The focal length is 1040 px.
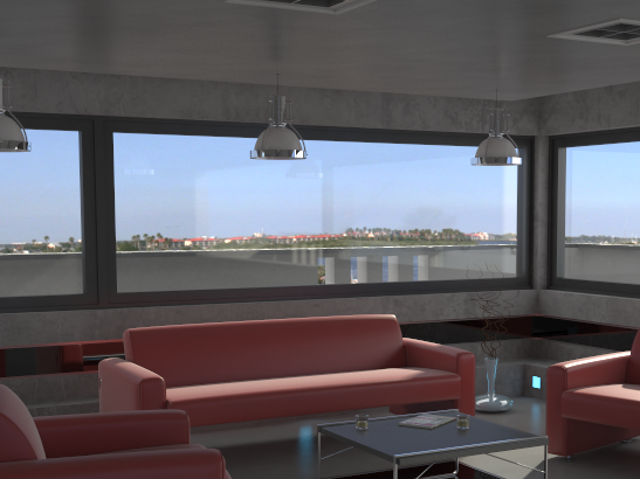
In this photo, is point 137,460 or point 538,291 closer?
point 137,460

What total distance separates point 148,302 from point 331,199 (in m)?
1.87

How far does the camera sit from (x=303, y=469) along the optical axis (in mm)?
6891

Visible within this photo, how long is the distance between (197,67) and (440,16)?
225cm

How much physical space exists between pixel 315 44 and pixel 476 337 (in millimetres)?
4607

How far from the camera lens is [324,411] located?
7131mm

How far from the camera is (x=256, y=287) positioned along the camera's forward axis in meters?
8.83

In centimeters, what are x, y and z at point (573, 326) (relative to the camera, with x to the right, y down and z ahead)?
(237, 81, 954)

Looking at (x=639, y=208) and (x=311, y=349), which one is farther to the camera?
(x=639, y=208)

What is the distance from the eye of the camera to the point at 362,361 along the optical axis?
321 inches

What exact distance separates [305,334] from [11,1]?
3921 millimetres

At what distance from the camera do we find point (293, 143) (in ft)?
22.9

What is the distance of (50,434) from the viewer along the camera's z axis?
525 cm

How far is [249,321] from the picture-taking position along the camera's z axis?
7.93 m

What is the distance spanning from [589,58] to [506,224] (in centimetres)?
388

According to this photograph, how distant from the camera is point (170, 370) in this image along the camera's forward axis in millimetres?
7486

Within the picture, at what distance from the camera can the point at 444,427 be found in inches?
243

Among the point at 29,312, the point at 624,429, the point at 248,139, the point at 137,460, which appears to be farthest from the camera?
the point at 248,139

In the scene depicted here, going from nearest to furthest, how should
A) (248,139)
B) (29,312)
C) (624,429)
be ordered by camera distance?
(624,429) → (29,312) → (248,139)

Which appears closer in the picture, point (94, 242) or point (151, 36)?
point (151, 36)

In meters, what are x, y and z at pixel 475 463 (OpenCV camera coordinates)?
(1.06, 1.53, 6.97)

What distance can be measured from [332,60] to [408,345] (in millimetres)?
2795

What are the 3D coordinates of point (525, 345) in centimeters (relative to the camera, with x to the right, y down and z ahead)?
(201, 103, 997)
